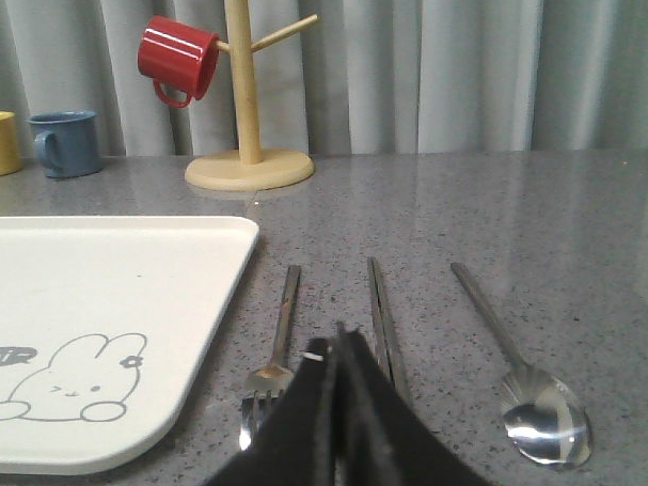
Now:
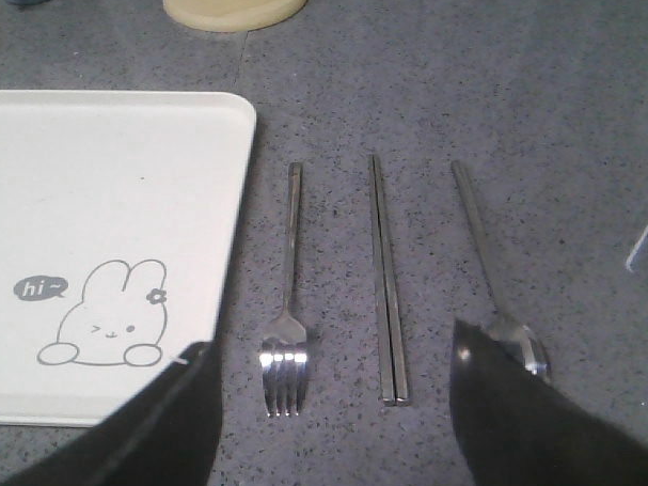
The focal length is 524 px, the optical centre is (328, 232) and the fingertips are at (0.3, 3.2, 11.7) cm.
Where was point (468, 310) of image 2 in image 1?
[482, 373]
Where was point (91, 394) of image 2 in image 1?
[32, 447]
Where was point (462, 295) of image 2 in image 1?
[474, 361]
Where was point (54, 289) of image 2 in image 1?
[21, 357]
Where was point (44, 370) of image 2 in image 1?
out of view
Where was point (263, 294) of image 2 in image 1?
[250, 361]
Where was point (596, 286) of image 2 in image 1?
[623, 353]
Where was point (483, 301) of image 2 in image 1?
[498, 366]
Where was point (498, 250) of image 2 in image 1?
[508, 326]
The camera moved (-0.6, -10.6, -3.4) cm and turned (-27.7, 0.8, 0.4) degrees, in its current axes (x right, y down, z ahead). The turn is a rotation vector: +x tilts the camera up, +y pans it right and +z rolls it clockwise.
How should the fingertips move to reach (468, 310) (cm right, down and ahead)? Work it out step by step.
In image 1: (482, 373)
Lens distortion: small
Corrected for the turn = (482, 373) rotated by (27.7, -0.8, -0.4) degrees = (473, 113)
Shift in y = 113 - 310 = -197 px
Pixels from centre = 113 - 232 = -119 px
Depth = (focal length * move down - pixels from centre * move ahead) / shift = (524 * (-10.6) - (-119) * (-3.4)) / (-197) = (-5554.4 - 404.6) / (-197) = -5959 / (-197) = 30.2 cm
Right of the camera = (x - centre x) * depth / focal length = (468 - 328) * 30.2 / 524 = 8.1 cm
Down from the camera = (y - centre y) * depth / focal length = (310 - 232) * 30.2 / 524 = 4.5 cm
From the fingertips = (right, down, depth) - fingertips = (8.1, 4.5, 30.2) - (0.3, 3.2, 11.7) = (7.8, 1.3, 18.5) cm
Would the fingertips close on that exact spot? no
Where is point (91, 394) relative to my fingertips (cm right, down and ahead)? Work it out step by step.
In image 1: (32, 447)
Lens distortion: small
Corrected for the turn = (32, 447) rotated by (27.7, -0.8, -0.4) degrees = (45, 185)
Shift in y = 185 - 394 = -209 px
Pixels from centre = 185 - 232 = -47 px
Depth = (focal length * move down - pixels from centre * move ahead) / shift = (524 * (-10.6) - (-47) * (-3.4)) / (-209) = (-5554.4 - 159.8) / (-209) = -5714.2 / (-209) = 27.3 cm
Right of the camera: about -12.2 cm
Down from the camera: about 8.4 cm
From the fingertips = (right, down, depth) - fingertips = (-12.2, 8.4, 27.3) - (0.3, 3.2, 11.7) = (-12.5, 5.2, 15.6) cm
Would the fingertips close on that exact spot? no
